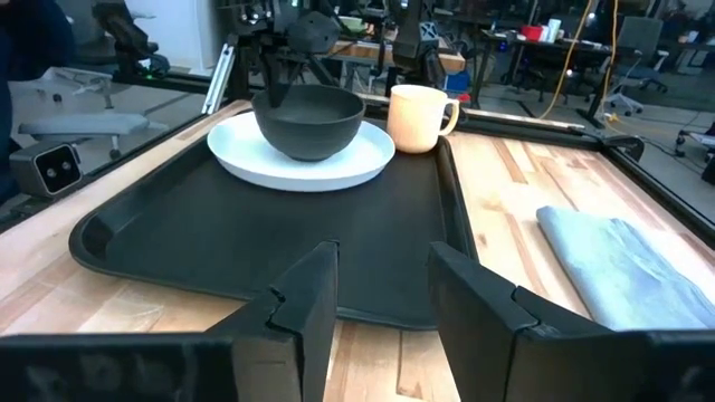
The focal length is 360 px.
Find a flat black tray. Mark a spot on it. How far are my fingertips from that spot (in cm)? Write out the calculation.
Where the fingertips would meet: at (390, 259), depth ≈ 10.9 cm
Flat black tray: at (279, 241), depth ≈ 34.9 cm
Ahead = object depth - fingertip depth = 34.9 - 10.9 = 24.0 cm
Right of the fingertips ≈ -8.3 cm
Down from the fingertips ≈ 2.4 cm
Distance = sqrt(ahead^2 + right^2 + down^2) = sqrt(24.0^2 + (-8.3)^2 + 2.4^2) = 25.5 cm
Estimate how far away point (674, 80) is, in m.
4.04
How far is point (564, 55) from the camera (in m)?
3.61
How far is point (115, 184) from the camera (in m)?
0.41
